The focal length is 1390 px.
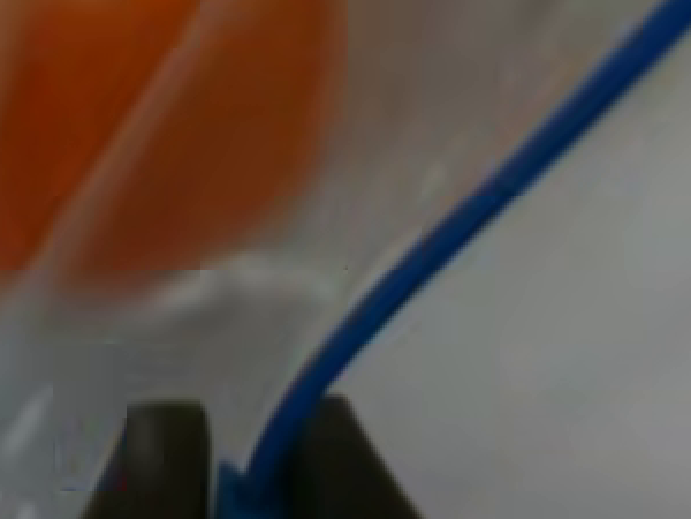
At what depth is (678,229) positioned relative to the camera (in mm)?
171

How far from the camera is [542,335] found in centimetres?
17.8

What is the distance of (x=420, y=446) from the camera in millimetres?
188

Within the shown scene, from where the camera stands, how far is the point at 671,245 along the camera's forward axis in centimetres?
17.1

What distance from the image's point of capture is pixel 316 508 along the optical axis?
4.02 inches

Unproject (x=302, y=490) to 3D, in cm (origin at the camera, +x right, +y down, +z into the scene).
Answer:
(-0.3, 1.7, 10.6)

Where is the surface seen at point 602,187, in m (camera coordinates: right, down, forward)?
(0.031, -0.009, 0.175)

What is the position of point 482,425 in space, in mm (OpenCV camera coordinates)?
(17, 21, 183)

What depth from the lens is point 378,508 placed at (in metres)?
0.10

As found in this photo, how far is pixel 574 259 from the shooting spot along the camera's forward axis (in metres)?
0.18

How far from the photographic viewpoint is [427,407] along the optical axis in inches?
7.36

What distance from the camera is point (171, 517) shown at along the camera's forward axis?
0.10 metres
